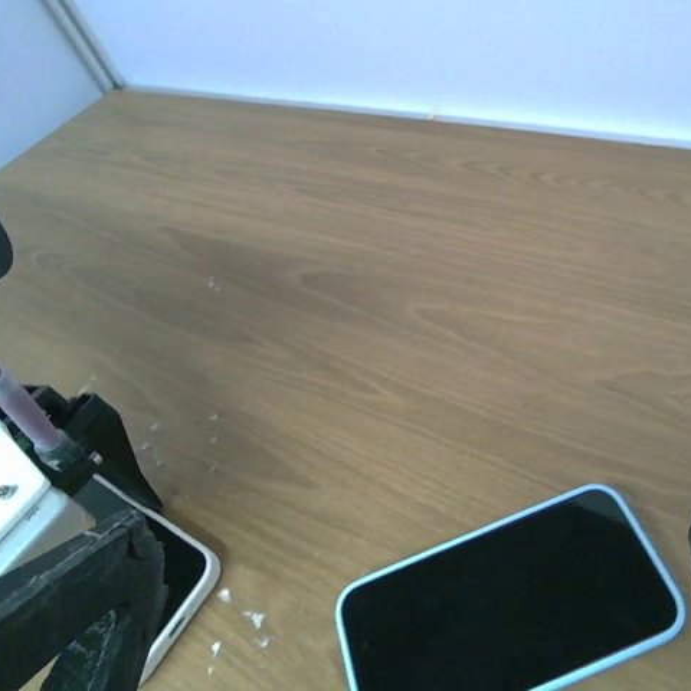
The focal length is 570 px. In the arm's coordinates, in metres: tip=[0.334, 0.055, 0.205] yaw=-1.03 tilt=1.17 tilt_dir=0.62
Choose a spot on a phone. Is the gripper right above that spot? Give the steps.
Phone: pixel (554, 593)
Going straight down, the gripper lands: below the image
Offset right in the image ≈ 0.024 m
Offset up in the image ≈ 0.043 m
Image right, in the arm's axes = (cos(yaw), sin(yaw)) = (cos(-1.03), sin(-1.03)) = (0.515, -0.857)
Image up, in the arm's axes = (-sin(yaw), cos(yaw)) = (0.857, 0.515)
Move = offset right × image right + offset up × image up = 0.024 × (0.515, -0.857) + 0.043 × (0.857, 0.515) = (0.049, 0.002) m
New position = tip + move = (0.334, 0.055) + (0.049, 0.002) = (0.383, 0.057) m
Distance to move = √(0.049² + 0.002²) = 0.049 m
Lined up (within 0.02 m)? 0.049 ≥ 0.02, so no
